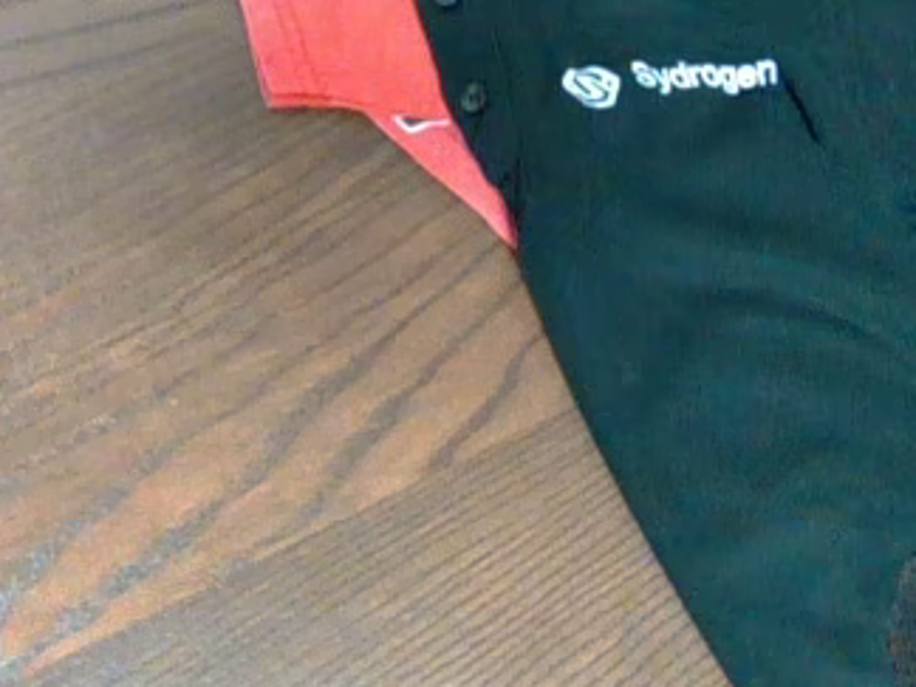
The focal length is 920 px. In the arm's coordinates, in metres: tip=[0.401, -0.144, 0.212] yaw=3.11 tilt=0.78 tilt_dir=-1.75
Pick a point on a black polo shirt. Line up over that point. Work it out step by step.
Black polo shirt: pixel (795, 125)
Going straight down, the gripper lands at: (337, 630)
Offset right in the image ~ 0.168 m
Offset up in the image ~ 0.185 m
Image right, in the arm's axes = (cos(yaw), sin(yaw)) = (cos(3.11), sin(3.11)) = (-1.000, 0.032)
Image up, in the arm's axes = (-sin(yaw), cos(yaw)) = (-0.032, -1.000)
Move = offset right * image right + offset up * image up = 0.168 * (-1.000, 0.032) + 0.185 * (-0.032, -1.000) = (-0.174, -0.180) m
Goal = tip + move = (0.401, -0.144) + (-0.174, -0.180) = (0.227, -0.324) m
Length of the move = sqrt((-0.174)**2 + (-0.180)**2) = 0.250 m
Lined up already (within 0.02 m)? 0.250 >= 0.02, so no
